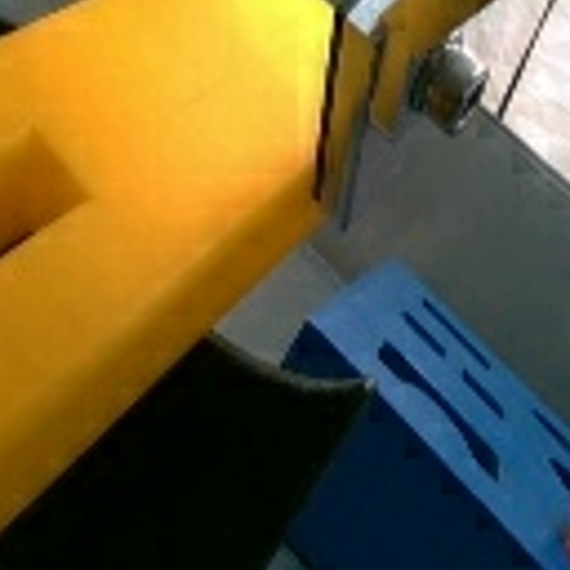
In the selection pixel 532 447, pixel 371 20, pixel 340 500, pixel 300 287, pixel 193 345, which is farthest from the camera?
pixel 300 287

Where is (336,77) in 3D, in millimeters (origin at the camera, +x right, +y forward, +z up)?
(8, 106, 24)

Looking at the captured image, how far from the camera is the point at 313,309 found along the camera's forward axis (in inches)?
17.63

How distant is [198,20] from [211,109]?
1.9 cm

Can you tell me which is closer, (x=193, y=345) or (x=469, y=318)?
(x=193, y=345)

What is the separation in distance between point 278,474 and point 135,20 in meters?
0.067

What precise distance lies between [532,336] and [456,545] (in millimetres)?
329

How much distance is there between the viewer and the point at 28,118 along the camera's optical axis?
106 millimetres

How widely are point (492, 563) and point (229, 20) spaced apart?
148 mm

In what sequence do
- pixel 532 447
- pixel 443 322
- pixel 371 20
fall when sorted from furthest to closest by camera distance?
pixel 443 322, pixel 532 447, pixel 371 20

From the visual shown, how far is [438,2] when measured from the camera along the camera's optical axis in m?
0.100

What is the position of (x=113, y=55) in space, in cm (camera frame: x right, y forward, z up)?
(-3.0, 11.9, 3.0)

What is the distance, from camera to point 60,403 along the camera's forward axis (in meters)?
0.092

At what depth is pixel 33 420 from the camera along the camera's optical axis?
89 mm

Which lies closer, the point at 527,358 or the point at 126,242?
the point at 126,242

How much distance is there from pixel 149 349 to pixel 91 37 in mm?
46

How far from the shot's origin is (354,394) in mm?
118

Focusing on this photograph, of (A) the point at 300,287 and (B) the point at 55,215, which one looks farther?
(A) the point at 300,287

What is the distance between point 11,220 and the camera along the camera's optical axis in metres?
0.108

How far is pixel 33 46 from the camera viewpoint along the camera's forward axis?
11.4cm

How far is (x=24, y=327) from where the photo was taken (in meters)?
0.092

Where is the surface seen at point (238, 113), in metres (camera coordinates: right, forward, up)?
(-0.008, 0.122, 0.023)

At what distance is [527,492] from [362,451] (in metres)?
0.072
